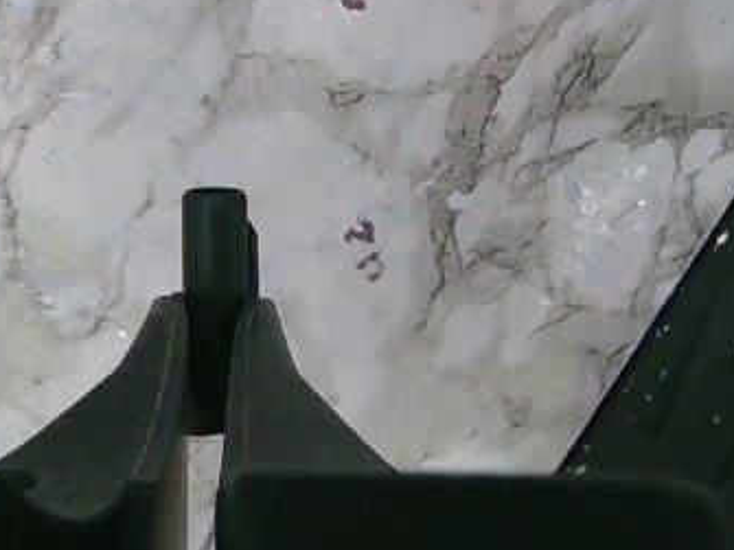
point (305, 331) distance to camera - 28.0 cm
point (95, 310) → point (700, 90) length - 21.1 cm
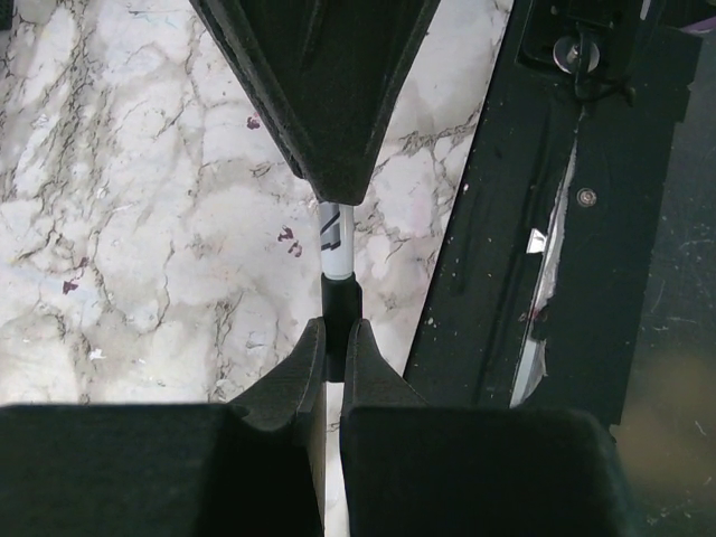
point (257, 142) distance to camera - 28.2 cm
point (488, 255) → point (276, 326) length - 13.5 cm
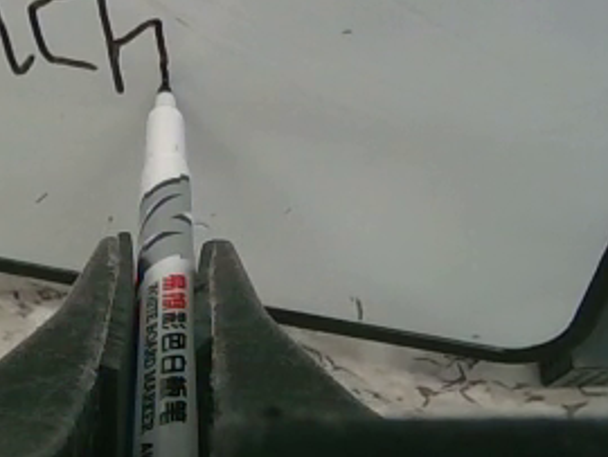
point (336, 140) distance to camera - 20.2 cm
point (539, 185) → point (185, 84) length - 8.3 cm
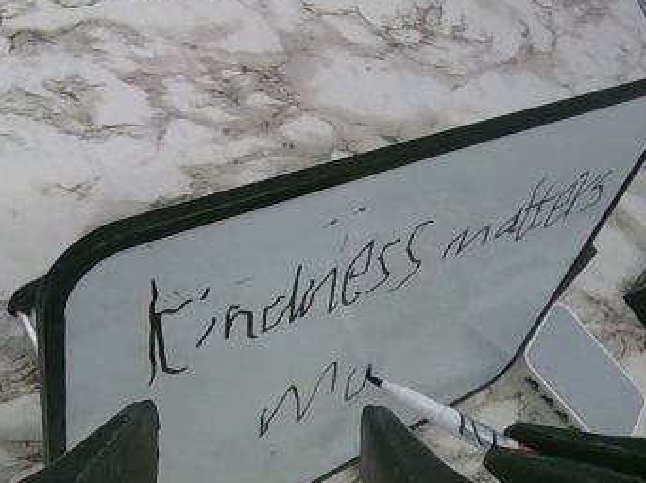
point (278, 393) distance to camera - 27.1 cm
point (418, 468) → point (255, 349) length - 14.0 cm
